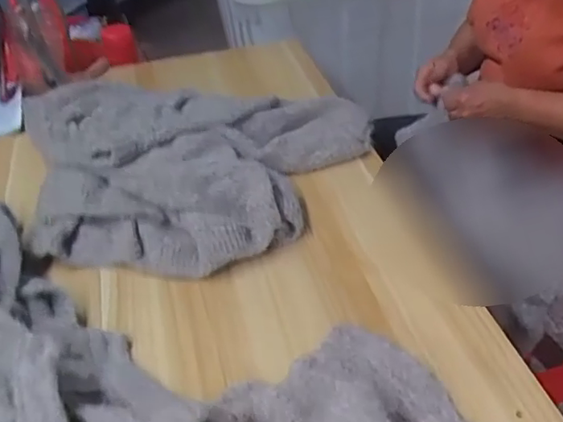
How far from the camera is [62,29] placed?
1.027 metres

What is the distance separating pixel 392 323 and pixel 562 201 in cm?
40.4

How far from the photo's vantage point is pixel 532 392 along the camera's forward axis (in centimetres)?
58.1

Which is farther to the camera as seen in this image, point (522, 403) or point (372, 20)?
point (372, 20)

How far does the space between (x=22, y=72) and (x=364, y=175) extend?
61.1 centimetres

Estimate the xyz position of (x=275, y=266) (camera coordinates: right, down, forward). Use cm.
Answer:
(-0.7, 6.6, 70.2)

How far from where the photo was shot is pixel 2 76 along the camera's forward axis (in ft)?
3.333

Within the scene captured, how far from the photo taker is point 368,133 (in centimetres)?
92.3

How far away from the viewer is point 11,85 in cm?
100.9

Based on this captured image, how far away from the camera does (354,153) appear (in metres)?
0.876

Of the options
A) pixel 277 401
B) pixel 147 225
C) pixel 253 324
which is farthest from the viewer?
pixel 147 225

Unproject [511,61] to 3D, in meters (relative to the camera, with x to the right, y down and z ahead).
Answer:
(0.340, -0.220, 0.877)

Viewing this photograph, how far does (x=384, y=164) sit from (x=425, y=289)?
0.231 metres

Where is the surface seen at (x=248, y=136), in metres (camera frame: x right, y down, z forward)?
(-0.047, -0.106, 0.845)

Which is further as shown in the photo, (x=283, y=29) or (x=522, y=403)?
(x=283, y=29)

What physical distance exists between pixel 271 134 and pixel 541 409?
509 mm

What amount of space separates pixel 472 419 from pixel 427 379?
0.182 feet

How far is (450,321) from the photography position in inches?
26.71

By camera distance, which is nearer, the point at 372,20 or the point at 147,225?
the point at 147,225

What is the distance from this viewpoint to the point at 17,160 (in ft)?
2.953

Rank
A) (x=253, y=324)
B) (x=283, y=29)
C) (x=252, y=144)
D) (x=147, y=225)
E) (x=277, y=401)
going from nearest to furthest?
1. (x=277, y=401)
2. (x=253, y=324)
3. (x=147, y=225)
4. (x=252, y=144)
5. (x=283, y=29)

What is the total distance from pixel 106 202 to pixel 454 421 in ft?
1.596

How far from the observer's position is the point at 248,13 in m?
1.167
